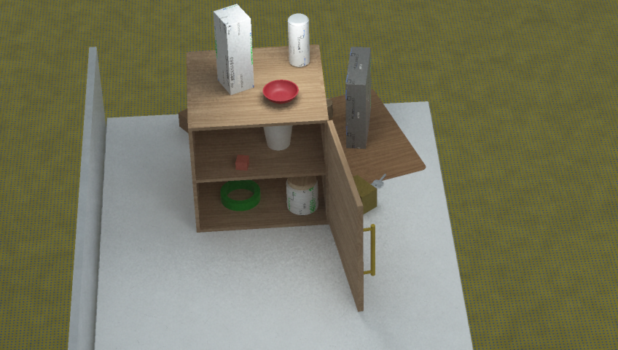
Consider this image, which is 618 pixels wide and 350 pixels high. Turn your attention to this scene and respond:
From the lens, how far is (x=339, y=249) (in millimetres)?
4410

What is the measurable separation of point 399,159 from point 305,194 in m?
0.354

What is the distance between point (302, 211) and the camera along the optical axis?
4.531m

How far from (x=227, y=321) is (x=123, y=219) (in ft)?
1.554

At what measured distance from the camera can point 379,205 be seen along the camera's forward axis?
4586 mm

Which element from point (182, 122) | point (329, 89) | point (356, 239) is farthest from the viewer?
point (329, 89)

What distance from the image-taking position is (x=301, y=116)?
4.331m

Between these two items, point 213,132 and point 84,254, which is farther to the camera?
point 213,132

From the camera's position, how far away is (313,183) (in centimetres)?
449.5

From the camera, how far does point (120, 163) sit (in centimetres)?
474.3

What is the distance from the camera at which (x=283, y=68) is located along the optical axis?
448.8cm

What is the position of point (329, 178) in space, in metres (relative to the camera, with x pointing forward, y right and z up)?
(4.415, 0.050, -0.008)

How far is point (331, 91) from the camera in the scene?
6445 mm

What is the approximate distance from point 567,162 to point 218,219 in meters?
1.928

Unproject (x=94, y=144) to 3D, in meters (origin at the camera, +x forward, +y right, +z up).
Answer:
(4.547, -0.552, 0.078)

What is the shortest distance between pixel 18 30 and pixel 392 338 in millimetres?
3053

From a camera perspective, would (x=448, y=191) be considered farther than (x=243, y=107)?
Yes
